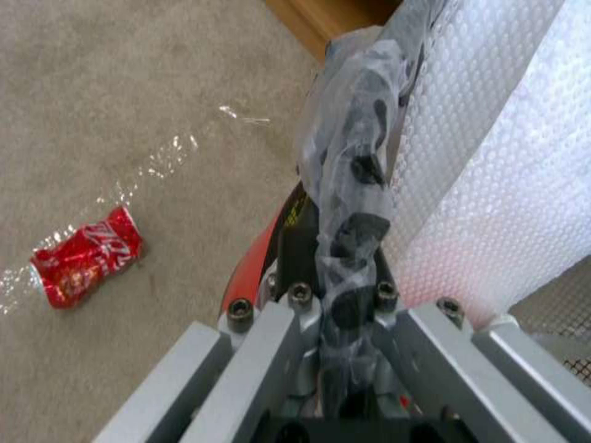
(1) Along the optical axis, what's the offset from the crushed red can at pixel (87, 258) to point (145, 131)?
Solution: 4.9 in.
(2) is point (244, 151) behind point (47, 173) depth-wise
Yes or no?
Solution: Yes.
(3) Point (111, 196) or point (478, 30), which one's closer?
Solution: Point (478, 30).
(4) Is the gap between the camera and point (208, 252) smaller than 9.3 in? Yes or no?
Solution: No.
(5) What depth does the camera see point (259, 95) at?
Solution: 25.4 in.
(6) Measure the crushed red can at pixel (87, 258) to point (208, 252), straight line.
Solution: 6.5 in.
(7) Checking: how far is point (111, 196) from point (259, 95)?
Solution: 12.7 in.
(8) Work out how far point (47, 173) is from point (244, 151).
Solution: 12.2 in.
